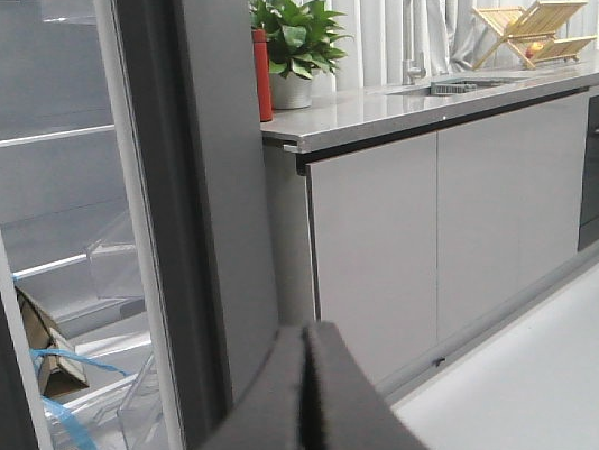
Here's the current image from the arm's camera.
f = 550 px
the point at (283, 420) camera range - 0.08 m
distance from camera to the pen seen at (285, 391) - No pen in this image
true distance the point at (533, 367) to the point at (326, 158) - 0.98 m
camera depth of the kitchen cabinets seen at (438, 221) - 1.70 m
